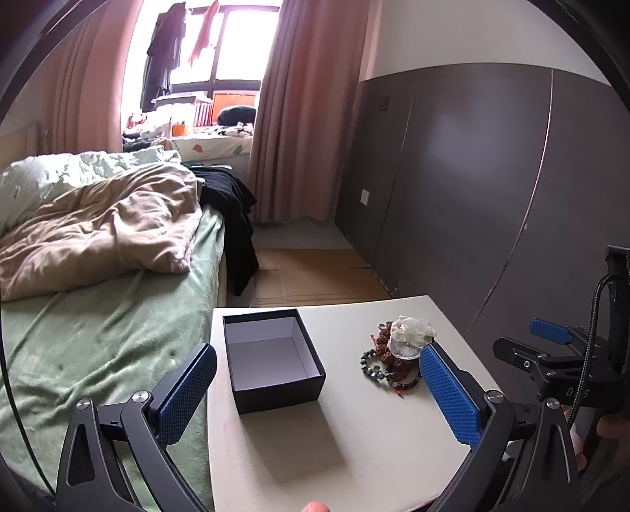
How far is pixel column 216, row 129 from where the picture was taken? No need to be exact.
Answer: 152 centimeters
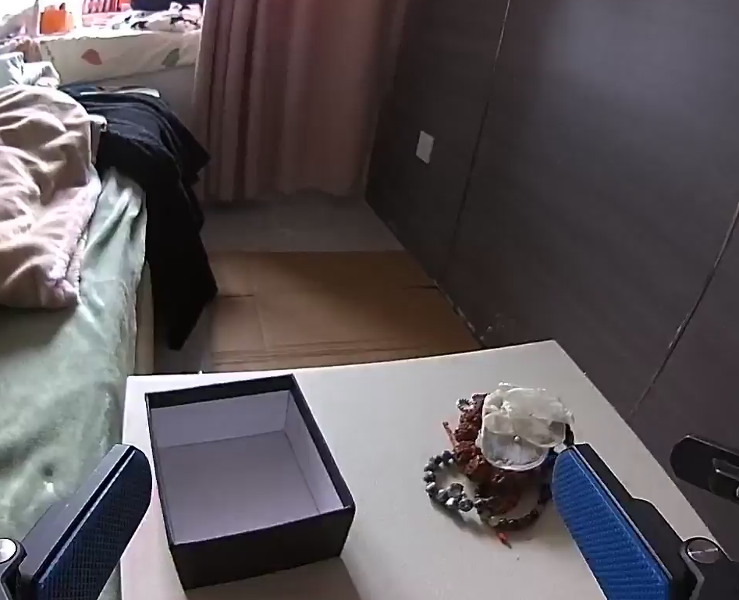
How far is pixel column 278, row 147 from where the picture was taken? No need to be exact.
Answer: 165 centimeters
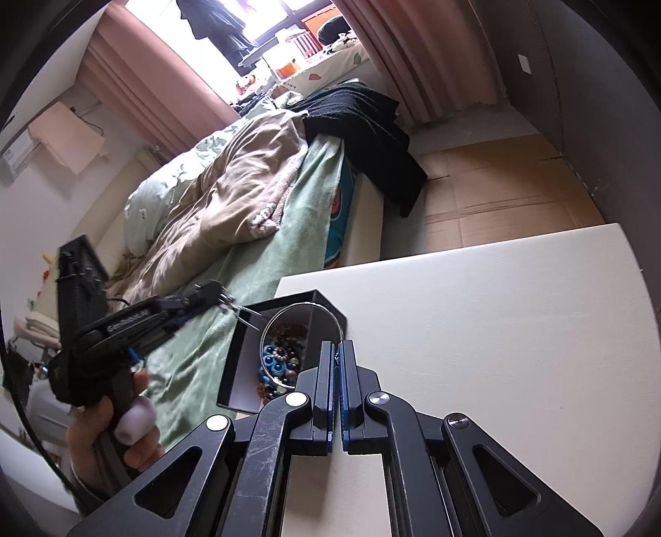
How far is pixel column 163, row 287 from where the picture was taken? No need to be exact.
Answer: 62 centimeters
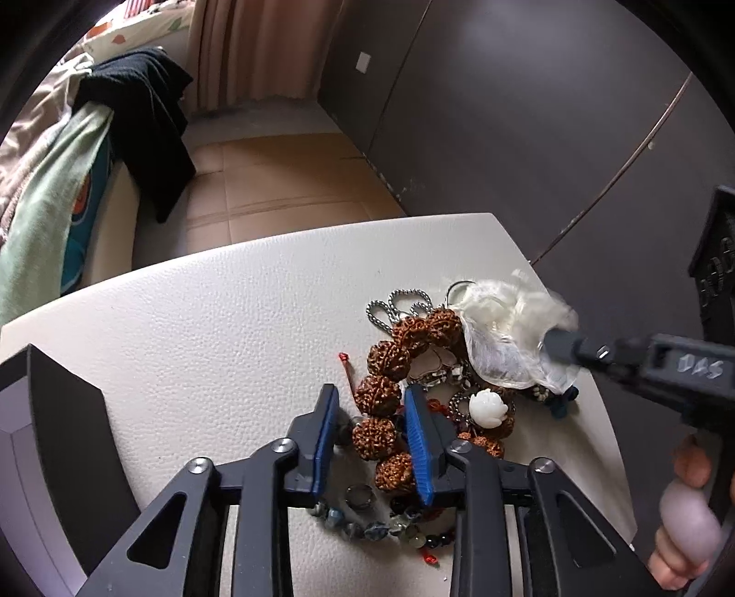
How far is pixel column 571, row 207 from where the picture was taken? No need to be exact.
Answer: 42 centimeters
